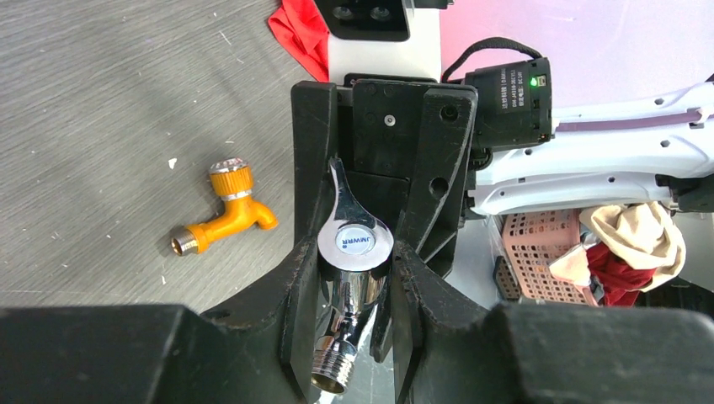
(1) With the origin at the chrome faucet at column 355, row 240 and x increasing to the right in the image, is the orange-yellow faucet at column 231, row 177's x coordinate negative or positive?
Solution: Negative.
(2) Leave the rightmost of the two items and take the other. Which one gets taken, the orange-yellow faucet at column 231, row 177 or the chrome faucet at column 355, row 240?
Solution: The orange-yellow faucet.
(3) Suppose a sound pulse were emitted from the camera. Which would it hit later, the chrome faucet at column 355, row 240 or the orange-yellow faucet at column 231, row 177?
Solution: The orange-yellow faucet.
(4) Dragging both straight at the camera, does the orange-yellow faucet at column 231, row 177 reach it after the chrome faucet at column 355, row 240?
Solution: Yes.
